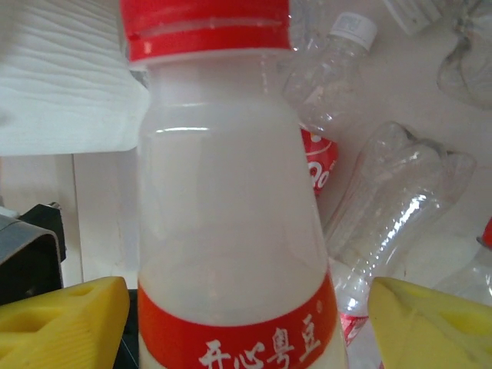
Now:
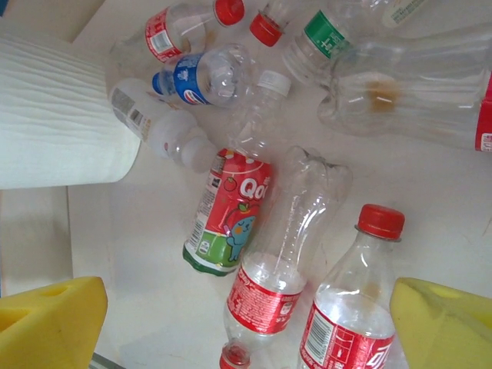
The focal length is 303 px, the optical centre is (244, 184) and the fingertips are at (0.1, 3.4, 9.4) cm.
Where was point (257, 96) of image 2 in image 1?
[327, 50]
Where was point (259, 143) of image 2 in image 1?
[327, 115]
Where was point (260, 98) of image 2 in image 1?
[332, 52]
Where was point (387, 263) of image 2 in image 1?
out of view
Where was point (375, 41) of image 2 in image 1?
out of view
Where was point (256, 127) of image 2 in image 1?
[324, 93]
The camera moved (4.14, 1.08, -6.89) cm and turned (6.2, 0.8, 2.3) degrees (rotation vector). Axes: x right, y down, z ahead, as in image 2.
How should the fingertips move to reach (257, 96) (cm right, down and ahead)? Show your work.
Match in image 1: (327, 50)
Lens distortion: small
Without the rotation = (327, 50) rotated by (-6.2, -0.8, -2.3) degrees = (315, 85)
Disparity in x = 315 - 257 = 58 px
Pixels from centre = 315 - 244 = 71 px
Depth = (focal length · move right - pixels from centre · move ahead) / disparity = (303 · 4.14 - 71 · (-6.89)) / 58 = (1254.42 - (-489.19)) / 58 = 1743.61 / 58 = 30.1 cm
Right of the camera = (x - centre x) · depth / focal length = (257 - 244) · 30.1 / 303 = 1.3 cm
Down from the camera = (y - centre y) · depth / focal length = (96 - 184) · 30.1 / 303 = -8.7 cm
From the fingertips = (right, down, depth) - fingertips = (1.3, -8.7, 30.1) - (0.1, 3.4, 9.4) = (1.2, -12.1, 20.7) cm
Between the fingers? no
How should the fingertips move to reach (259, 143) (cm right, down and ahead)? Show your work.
Match in image 1: (327, 115)
Lens distortion: small
Without the rotation = (327, 115) rotated by (-6.2, -0.8, -2.3) degrees = (319, 146)
Disparity in x = 319 - 259 = 60 px
Pixels from centre = 319 - 244 = 75 px
Depth = (focal length · move right - pixels from centre · move ahead) / disparity = (303 · 4.14 - 75 · (-6.89)) / 60 = (1254.42 - (-516.75)) / 60 = 1771.17 / 60 = 29.5 cm
Right of the camera = (x - centre x) · depth / focal length = (259 - 244) · 29.5 / 303 = 1.5 cm
Down from the camera = (y - centre y) · depth / focal length = (143 - 184) · 29.5 / 303 = -4.0 cm
From the fingertips = (right, down, depth) - fingertips = (1.5, -4.0, 29.5) - (0.1, 3.4, 9.4) = (1.4, -7.4, 20.1) cm
Between the fingers? no
